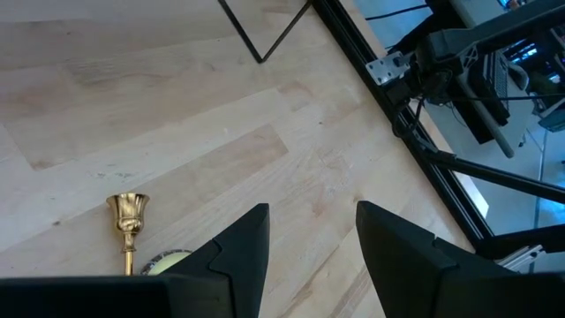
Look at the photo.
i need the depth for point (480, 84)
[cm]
Maybe 72.5 centimetres.
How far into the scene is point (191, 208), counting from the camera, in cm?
It's about 28.8 centimetres away.
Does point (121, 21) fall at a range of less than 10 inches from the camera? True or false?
False
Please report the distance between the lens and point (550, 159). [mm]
The depth is 3618 millimetres.
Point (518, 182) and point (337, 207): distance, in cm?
approx 34.2 centimetres
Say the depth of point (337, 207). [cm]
Maybe 40.6 centimetres.
